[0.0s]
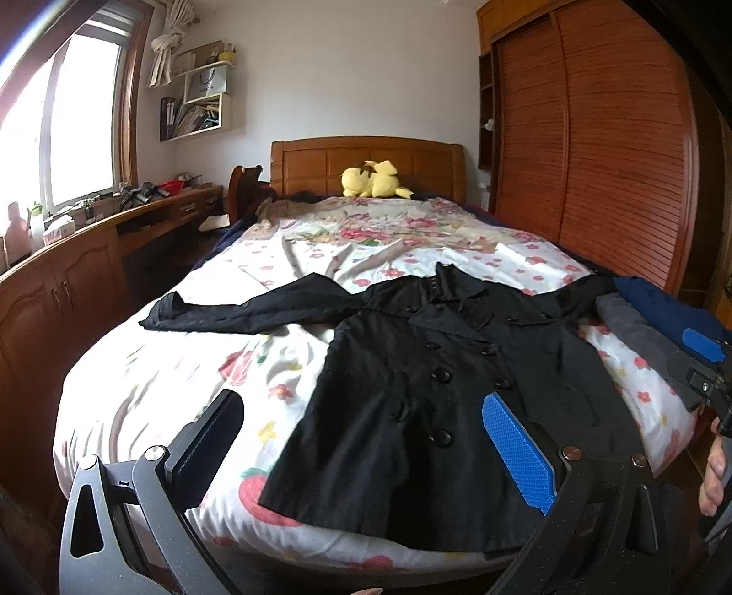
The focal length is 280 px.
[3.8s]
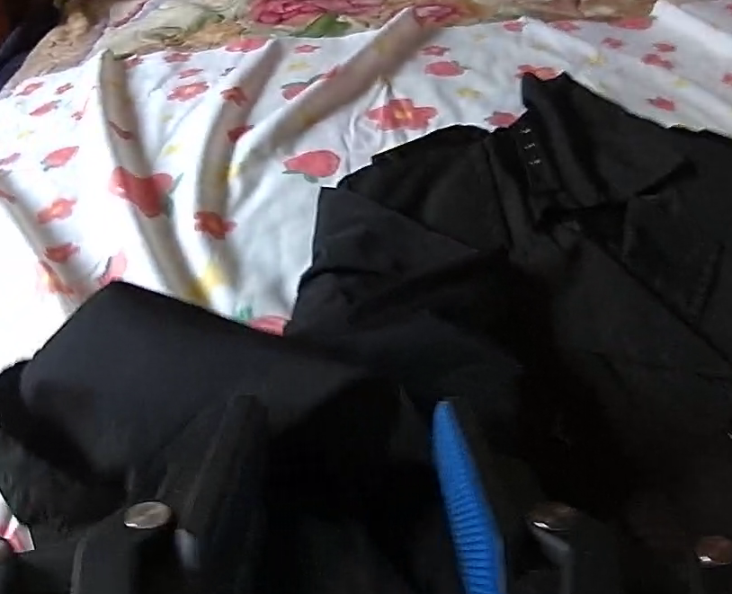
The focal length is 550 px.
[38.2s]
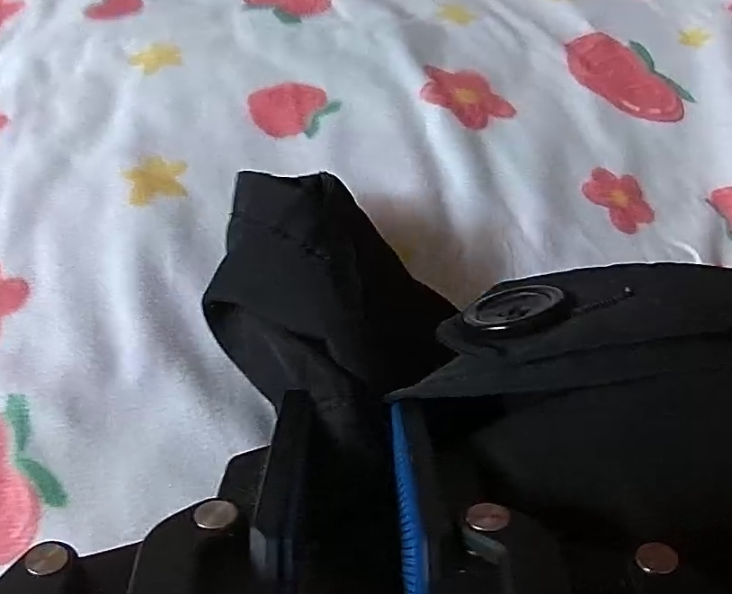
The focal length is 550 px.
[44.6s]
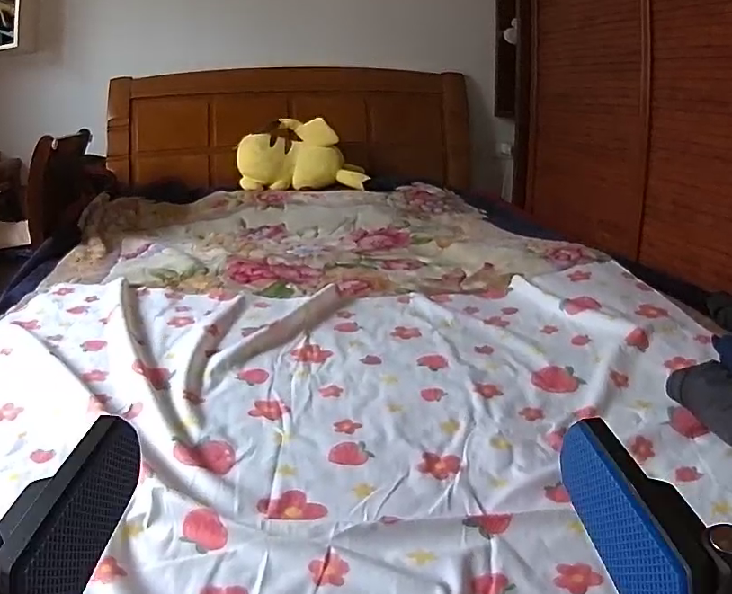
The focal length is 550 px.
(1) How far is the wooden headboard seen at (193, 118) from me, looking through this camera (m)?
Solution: Around 2.09m
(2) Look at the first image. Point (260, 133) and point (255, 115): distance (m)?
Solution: Around 0.15m
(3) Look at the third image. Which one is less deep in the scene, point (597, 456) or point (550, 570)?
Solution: Point (550, 570)
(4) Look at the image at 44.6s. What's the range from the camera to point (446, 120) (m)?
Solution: Around 2.19m
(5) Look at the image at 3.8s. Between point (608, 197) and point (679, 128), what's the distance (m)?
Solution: Around 0.11m
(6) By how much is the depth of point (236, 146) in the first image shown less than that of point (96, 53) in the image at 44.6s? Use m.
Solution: 0.32m
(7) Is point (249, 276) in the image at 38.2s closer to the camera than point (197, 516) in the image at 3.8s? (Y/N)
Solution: N
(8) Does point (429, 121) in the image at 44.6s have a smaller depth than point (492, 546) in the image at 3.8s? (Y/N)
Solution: N
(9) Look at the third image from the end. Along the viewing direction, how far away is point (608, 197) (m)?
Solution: Around 0.28m
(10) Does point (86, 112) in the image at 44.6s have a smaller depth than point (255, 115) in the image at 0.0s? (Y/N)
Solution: N
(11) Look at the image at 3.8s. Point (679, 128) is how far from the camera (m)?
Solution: Around 0.33m
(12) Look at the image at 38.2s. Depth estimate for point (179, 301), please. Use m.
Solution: Around 0.16m
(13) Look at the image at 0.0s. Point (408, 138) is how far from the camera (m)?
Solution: Around 1.59m
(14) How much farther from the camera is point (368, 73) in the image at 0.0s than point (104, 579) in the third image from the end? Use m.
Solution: 1.42m
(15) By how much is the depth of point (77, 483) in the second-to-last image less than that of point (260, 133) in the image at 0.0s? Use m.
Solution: 1.51m
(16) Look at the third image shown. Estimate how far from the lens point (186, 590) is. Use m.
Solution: Around 0.06m
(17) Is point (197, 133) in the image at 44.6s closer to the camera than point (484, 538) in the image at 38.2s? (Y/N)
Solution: N
